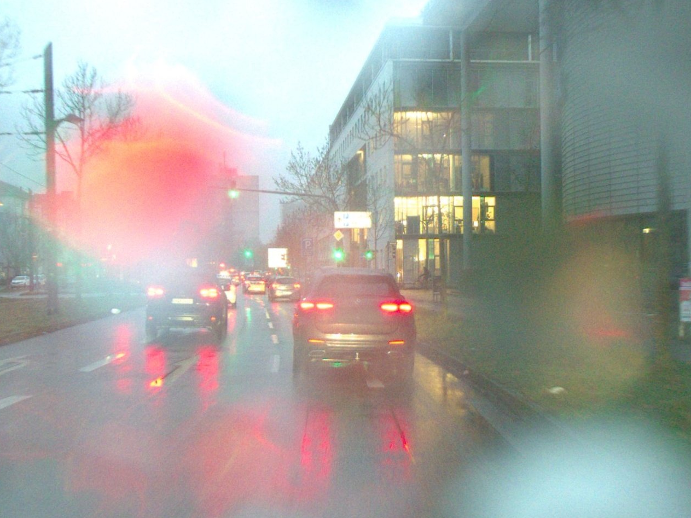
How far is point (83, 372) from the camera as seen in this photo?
537 inches

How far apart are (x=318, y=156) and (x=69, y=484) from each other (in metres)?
40.3

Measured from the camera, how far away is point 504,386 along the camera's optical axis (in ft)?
37.1

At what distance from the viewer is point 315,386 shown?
12331mm

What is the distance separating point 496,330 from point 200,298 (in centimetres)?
693

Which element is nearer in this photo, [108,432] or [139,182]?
[108,432]

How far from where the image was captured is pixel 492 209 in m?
76.4

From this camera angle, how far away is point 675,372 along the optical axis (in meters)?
10.7

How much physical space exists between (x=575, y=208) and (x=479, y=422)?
32.6m

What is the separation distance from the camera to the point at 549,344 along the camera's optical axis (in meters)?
15.6

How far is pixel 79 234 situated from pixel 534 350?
25068mm

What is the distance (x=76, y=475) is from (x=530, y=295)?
38015mm

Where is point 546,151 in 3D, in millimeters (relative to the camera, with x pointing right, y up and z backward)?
(9503, 4837, -41679)

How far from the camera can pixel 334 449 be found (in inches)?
476

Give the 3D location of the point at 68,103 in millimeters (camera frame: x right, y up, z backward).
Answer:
(-10897, 5816, -34946)

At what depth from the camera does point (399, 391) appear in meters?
12.4

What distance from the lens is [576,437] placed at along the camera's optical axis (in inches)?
311

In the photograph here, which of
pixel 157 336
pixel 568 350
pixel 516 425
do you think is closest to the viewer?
pixel 516 425

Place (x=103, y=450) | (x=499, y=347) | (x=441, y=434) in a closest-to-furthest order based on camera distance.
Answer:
1. (x=103, y=450)
2. (x=441, y=434)
3. (x=499, y=347)

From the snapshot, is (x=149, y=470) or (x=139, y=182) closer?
(x=149, y=470)

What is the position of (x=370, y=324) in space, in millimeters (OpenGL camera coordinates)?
(348, -884, -12512)

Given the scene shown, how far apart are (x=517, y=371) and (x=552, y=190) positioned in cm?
3065

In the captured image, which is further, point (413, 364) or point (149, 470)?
point (413, 364)
